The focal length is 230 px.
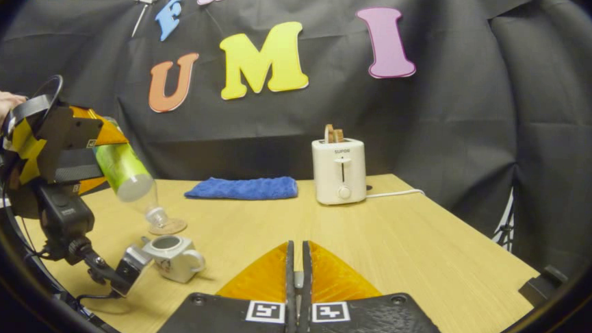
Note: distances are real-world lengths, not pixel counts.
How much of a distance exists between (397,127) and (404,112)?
0.200 feet

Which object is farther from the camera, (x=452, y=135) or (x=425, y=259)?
(x=452, y=135)

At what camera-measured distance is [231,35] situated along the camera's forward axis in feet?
2.445

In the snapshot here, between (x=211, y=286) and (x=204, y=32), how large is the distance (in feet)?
3.578

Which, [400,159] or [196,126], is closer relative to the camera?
[400,159]

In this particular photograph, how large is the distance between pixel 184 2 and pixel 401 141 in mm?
1407

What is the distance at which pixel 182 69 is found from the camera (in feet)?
2.732

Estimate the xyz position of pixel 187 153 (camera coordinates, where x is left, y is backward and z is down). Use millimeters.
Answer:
(471, -863, -53)

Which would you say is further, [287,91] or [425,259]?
[287,91]

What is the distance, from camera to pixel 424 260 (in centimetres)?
23.9

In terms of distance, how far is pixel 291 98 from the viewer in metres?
0.728

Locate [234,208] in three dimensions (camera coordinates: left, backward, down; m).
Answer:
(0.161, -0.550, 0.127)

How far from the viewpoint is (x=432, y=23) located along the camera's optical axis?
48.6 cm

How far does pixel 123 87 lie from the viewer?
35.50 inches

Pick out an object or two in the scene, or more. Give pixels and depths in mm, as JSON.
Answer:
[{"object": "white toaster", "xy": [339, 171], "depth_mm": 503}, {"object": "wooden table", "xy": [395, 244], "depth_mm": 304}, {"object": "blue cloth", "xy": [242, 188], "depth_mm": 662}]

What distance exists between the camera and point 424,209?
0.413 m

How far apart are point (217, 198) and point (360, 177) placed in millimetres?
424

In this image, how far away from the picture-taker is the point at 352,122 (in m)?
0.688
